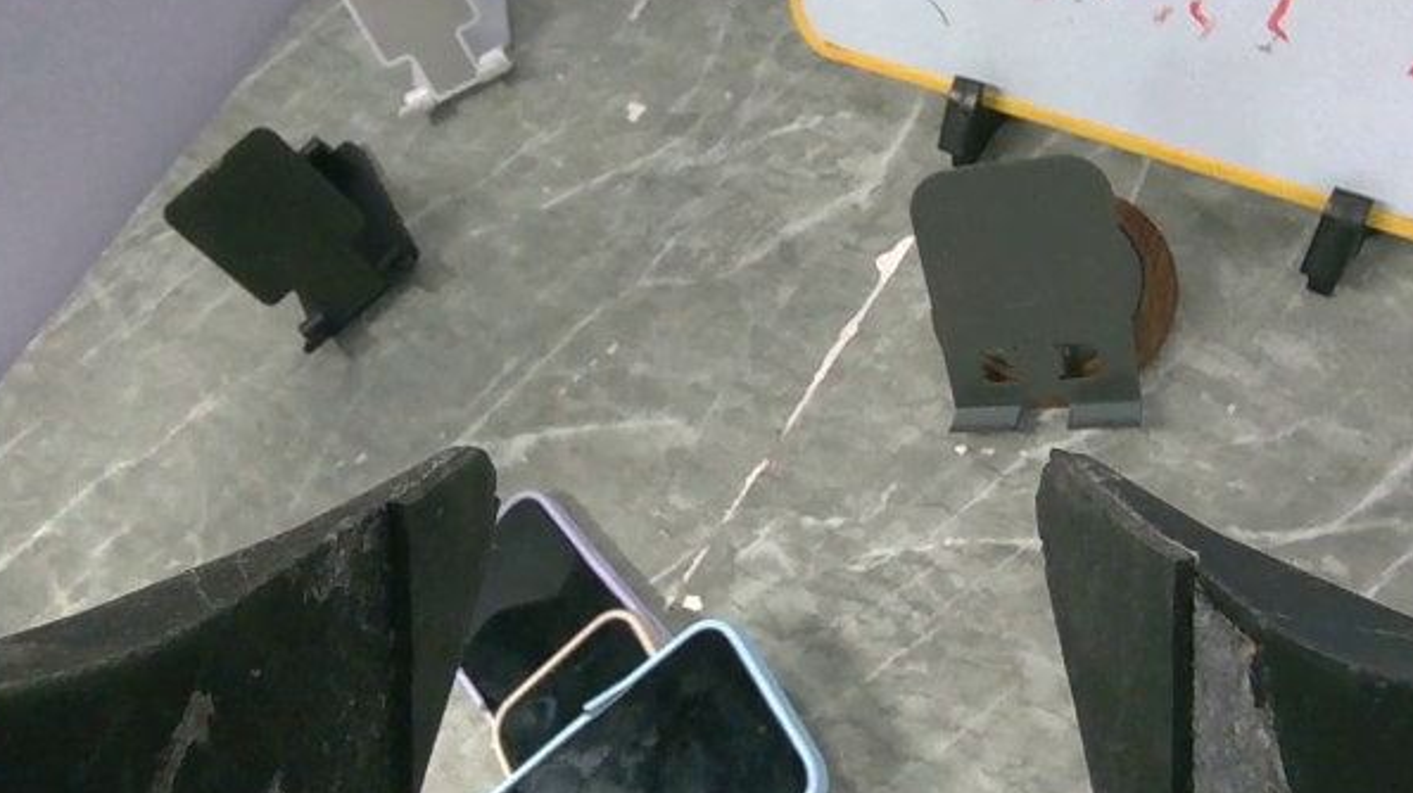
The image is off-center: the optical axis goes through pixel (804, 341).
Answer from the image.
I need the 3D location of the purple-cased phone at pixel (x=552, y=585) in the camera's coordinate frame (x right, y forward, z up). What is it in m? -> [-0.103, 0.419, -0.099]
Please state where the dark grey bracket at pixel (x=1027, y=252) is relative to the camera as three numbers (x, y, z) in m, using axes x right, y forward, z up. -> [0.075, 0.348, 0.030]
